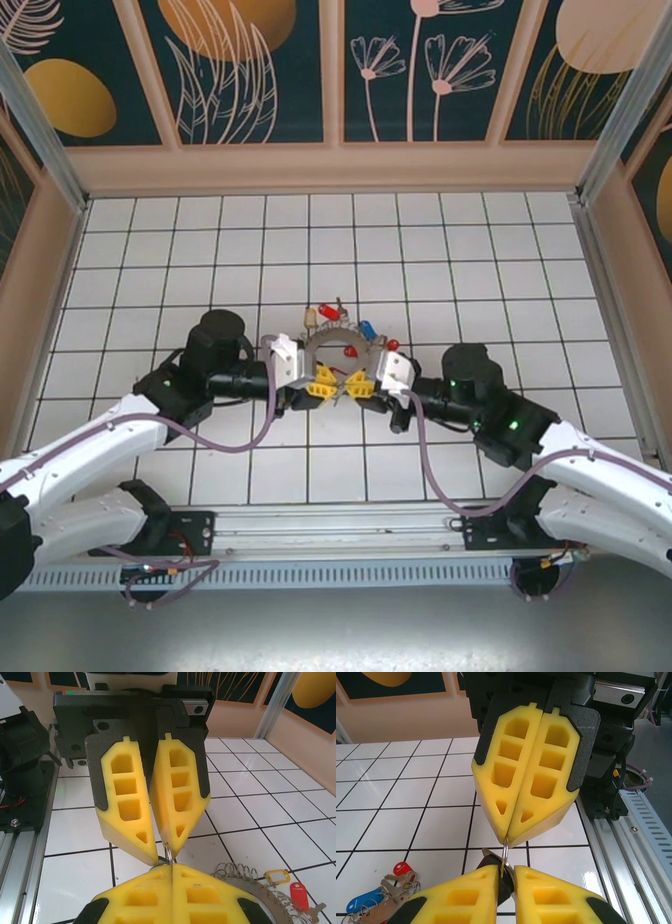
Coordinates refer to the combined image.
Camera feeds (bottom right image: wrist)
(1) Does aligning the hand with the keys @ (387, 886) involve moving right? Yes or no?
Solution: No
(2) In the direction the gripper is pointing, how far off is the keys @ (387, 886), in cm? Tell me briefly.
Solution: The gripper's remaining advance to be level with the keys @ (387, 886) is 14.5cm.
